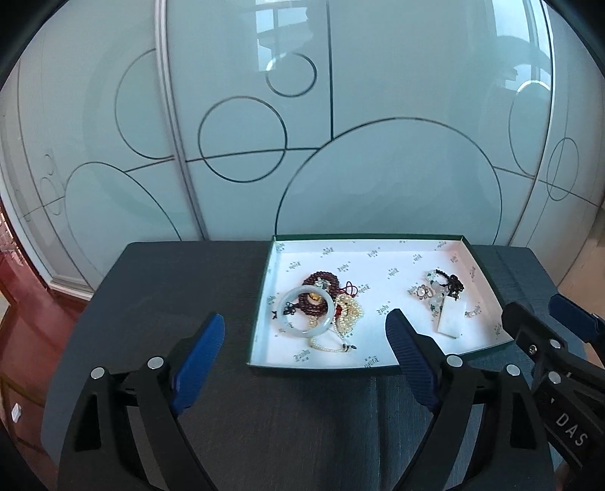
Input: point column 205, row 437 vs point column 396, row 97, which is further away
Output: Point column 396, row 97, I'd say.
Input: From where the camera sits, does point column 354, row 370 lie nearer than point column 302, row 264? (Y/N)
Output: Y
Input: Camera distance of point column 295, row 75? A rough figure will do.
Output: Estimated at 10 in.
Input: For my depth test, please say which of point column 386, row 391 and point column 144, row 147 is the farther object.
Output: Point column 144, row 147 is further away.
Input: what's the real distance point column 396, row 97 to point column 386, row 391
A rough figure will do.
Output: Close to 15 in.
